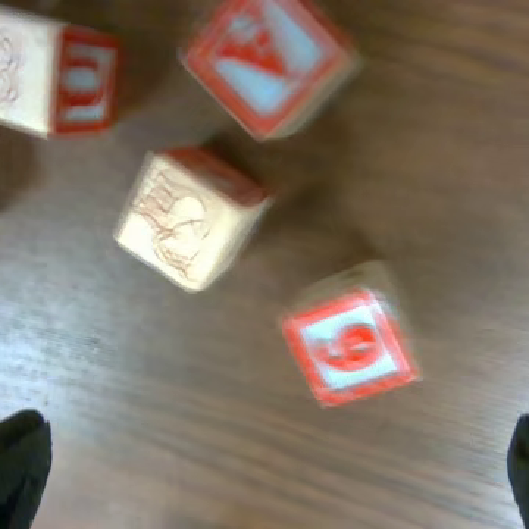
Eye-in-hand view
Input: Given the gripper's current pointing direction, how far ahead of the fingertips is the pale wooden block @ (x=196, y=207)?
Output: About 56 mm
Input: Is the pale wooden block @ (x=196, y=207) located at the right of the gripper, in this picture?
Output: No
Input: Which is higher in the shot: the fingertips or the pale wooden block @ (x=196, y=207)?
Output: The pale wooden block @ (x=196, y=207)
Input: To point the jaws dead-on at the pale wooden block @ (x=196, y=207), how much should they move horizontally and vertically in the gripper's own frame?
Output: Left: 23 mm and up: 30 mm
